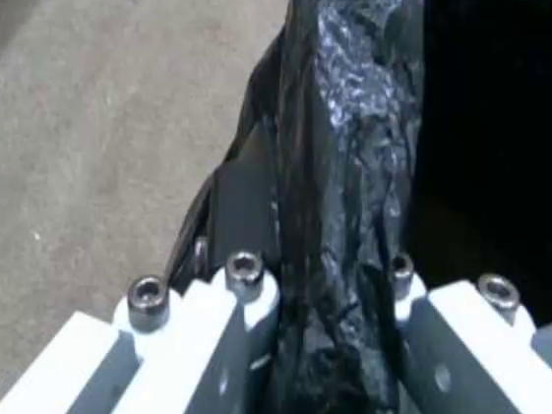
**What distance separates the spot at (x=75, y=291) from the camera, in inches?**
Approximately 17.2 inches.

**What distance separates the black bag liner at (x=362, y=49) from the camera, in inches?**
Approximately 4.3 inches.

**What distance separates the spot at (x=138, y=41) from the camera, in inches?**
Approximately 21.7 inches.

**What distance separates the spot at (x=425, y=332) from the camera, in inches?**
Approximately 3.6 inches.

